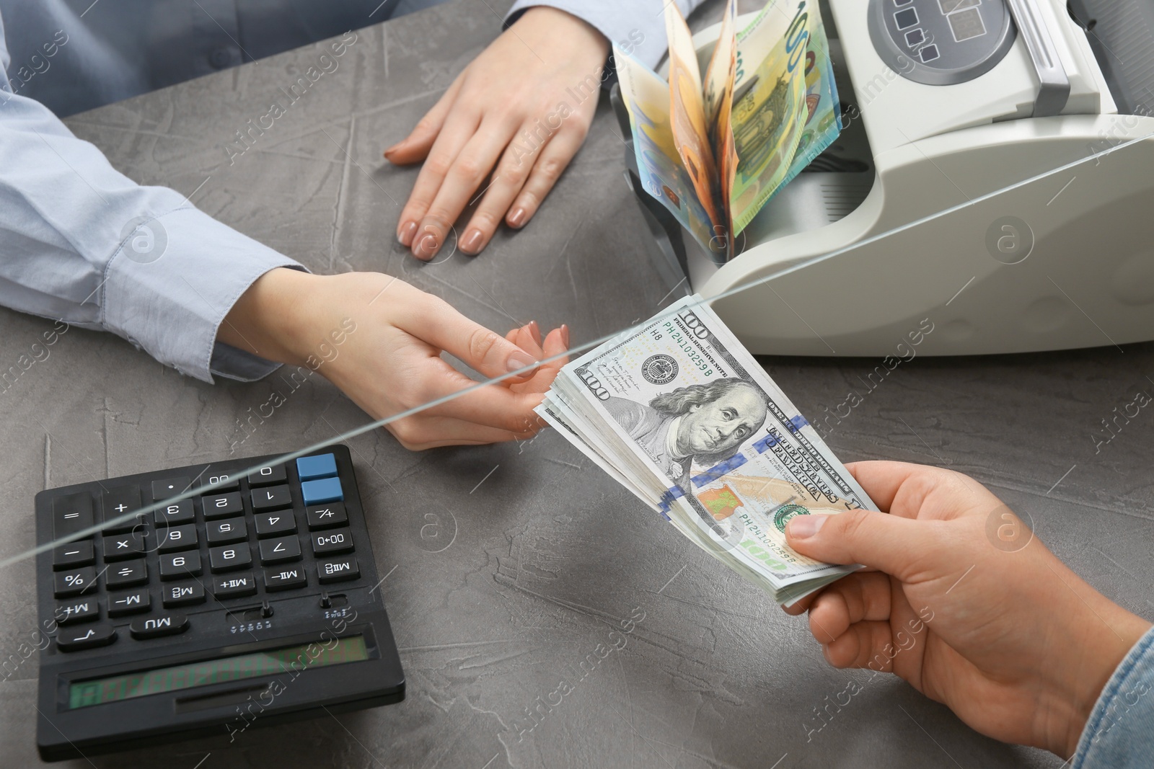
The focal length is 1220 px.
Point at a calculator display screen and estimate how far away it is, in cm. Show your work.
Pixel: (216, 670)
Edges: (68, 695), (363, 647)
Size in pixels = √((363 − 68)² + (695 − 647)²) = 299 px
True size ≈ 11.1 cm
Distance = focal length × true size ÷ size in pixels = 1220 × 11.1 ÷ 299 = 45.3 cm
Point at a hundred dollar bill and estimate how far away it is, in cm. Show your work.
Pixel: (710, 444)
Edges: (601, 345), (846, 573)
Size in pixels = √((846 − 601)² + (573 − 345)²) = 335 px
True size ≈ 14.3 cm
Distance = focal length × true size ÷ size in pixels = 1220 × 14.3 ÷ 335 = 52.1 cm
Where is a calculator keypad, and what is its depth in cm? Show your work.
Pixel: (196, 548)
Edges: (53, 584), (346, 511)
Size in pixels = √((346 − 53)² + (584 − 511)²) = 302 px
True size ≈ 11.9 cm
Distance = focal length × true size ÷ size in pixels = 1220 × 11.9 ÷ 302 = 48.1 cm
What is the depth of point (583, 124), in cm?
65.7
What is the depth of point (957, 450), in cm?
55.2
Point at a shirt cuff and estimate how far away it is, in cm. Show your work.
Pixel: (186, 290)
Edges: (142, 219), (241, 380)
Size in pixels = √((241 − 142)² + (380 − 219)²) = 189 px
True size ≈ 8.8 cm
Distance = focal length × true size ÷ size in pixels = 1220 × 8.8 ÷ 189 = 56.8 cm
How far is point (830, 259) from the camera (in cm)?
53.0
